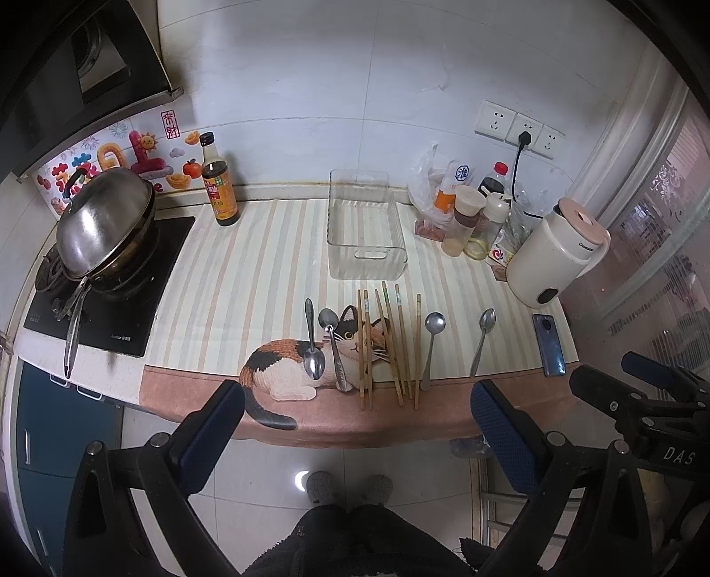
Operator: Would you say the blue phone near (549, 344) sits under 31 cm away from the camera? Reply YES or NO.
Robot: NO
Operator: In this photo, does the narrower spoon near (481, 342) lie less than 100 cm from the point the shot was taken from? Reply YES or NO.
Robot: YES
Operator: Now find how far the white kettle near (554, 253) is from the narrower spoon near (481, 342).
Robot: about 25 cm
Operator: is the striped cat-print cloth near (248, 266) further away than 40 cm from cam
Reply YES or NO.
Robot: YES
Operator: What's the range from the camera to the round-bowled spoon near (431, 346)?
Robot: about 51 cm
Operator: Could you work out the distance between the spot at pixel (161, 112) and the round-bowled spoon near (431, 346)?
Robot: about 82 cm
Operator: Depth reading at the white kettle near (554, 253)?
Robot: about 45 cm
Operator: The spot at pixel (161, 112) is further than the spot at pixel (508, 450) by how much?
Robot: about 33 cm
